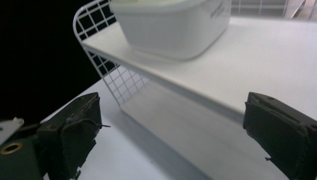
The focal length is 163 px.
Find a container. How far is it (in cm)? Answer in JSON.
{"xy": [175, 25], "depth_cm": 14.7}
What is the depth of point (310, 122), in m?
0.061
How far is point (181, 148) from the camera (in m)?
0.304
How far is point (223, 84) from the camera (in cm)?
14.1
